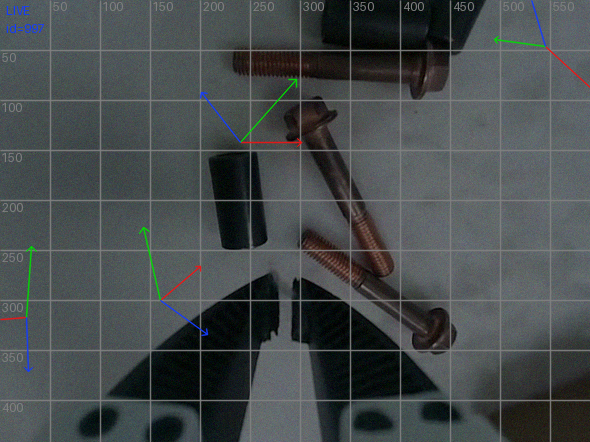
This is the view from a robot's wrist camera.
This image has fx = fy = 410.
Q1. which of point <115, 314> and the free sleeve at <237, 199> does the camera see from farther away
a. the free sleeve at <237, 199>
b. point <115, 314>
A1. b.

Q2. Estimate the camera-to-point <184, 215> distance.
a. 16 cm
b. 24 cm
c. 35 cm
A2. a.

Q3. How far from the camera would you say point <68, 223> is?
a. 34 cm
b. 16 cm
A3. b.

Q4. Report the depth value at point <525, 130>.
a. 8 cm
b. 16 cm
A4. b.

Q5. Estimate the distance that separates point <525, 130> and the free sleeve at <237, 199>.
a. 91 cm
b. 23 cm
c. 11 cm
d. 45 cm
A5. c.

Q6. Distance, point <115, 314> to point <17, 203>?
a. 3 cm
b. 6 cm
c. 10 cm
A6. b.

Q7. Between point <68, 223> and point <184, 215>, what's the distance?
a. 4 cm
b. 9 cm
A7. a.

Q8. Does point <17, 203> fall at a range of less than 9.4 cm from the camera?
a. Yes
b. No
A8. b.

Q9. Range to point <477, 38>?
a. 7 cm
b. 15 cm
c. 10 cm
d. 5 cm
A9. b.

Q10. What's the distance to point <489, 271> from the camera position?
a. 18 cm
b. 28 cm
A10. a.

